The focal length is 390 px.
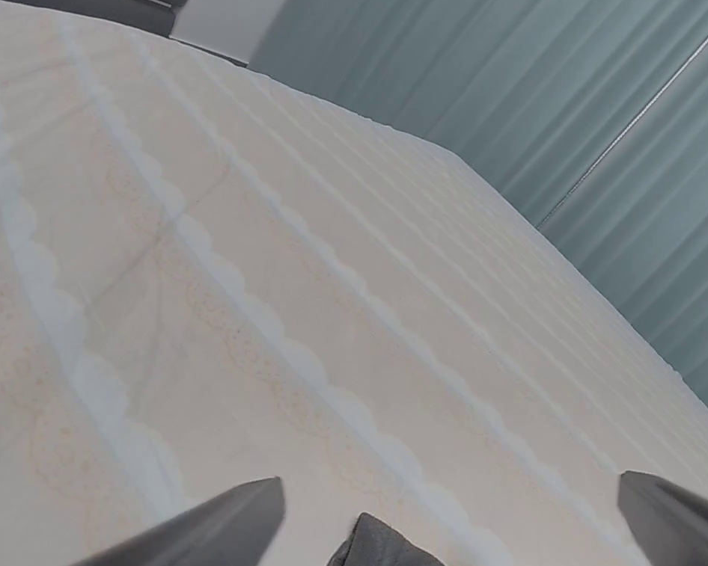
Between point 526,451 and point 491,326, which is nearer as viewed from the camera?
point 526,451

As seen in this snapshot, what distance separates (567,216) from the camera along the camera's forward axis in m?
1.17

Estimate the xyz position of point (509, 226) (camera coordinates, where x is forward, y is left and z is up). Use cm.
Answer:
(72.5, -30.6, 11.7)

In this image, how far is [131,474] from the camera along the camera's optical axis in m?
0.10

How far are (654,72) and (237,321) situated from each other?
4.775ft

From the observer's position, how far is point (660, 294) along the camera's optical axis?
40.48 inches

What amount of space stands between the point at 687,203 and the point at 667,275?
0.25 m

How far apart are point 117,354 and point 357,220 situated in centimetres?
21.7

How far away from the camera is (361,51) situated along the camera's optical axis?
1535 millimetres

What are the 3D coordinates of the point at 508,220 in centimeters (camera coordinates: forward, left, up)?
(78.6, -32.9, 14.0)

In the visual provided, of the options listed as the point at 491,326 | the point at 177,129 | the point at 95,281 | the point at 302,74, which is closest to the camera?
the point at 95,281

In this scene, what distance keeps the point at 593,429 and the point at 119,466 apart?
0.32m

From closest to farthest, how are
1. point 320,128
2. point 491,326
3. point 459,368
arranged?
1. point 459,368
2. point 491,326
3. point 320,128

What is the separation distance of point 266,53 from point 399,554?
2178 millimetres

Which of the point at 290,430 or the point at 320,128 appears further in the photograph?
the point at 320,128

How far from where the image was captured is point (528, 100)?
1.19 m

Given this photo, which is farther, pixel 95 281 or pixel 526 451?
pixel 526 451

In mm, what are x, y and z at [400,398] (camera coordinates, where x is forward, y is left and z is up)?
(182, -21, -56)

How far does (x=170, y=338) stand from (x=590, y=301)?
772 mm

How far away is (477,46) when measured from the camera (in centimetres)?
125.9

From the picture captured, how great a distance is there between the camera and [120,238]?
16.1cm

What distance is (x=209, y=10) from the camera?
1.57 metres

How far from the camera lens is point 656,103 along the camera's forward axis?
37.16 inches
